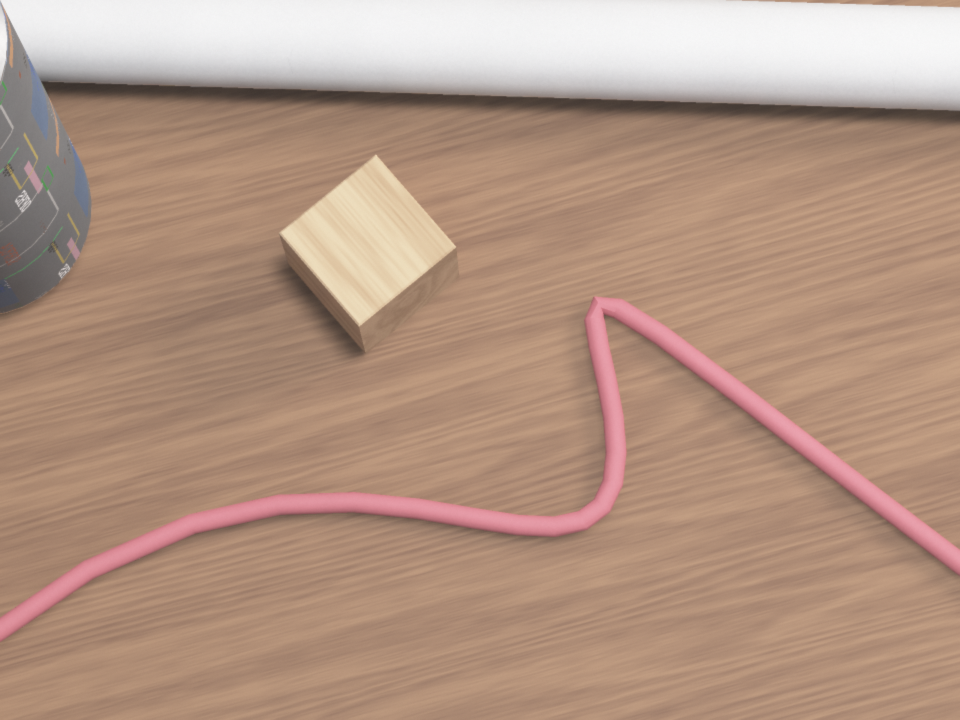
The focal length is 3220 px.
Input: If I'm looking through this camera, how far away is the block at pixel (x=370, y=254)? (Unit: m)
Output: The z-distance from the camera to the block at pixel (x=370, y=254) is 0.752 m.
Input: What's the depth to the spot at (x=591, y=96)? (Unit: m)
Output: The z-distance from the camera to the spot at (x=591, y=96) is 0.776 m.
Input: how far is the block at pixel (x=370, y=254) from the spot at (x=373, y=189) in real life
(Unit: m)
Output: In the real scene, the spot at (x=373, y=189) and the block at pixel (x=370, y=254) are separated by 0.016 m, point to point.
Input: Let me check the distance from the spot at (x=508, y=451) to the spot at (x=66, y=568). (Unit: m)
Output: The vector from the spot at (x=508, y=451) to the spot at (x=66, y=568) has a length of 0.109 m.
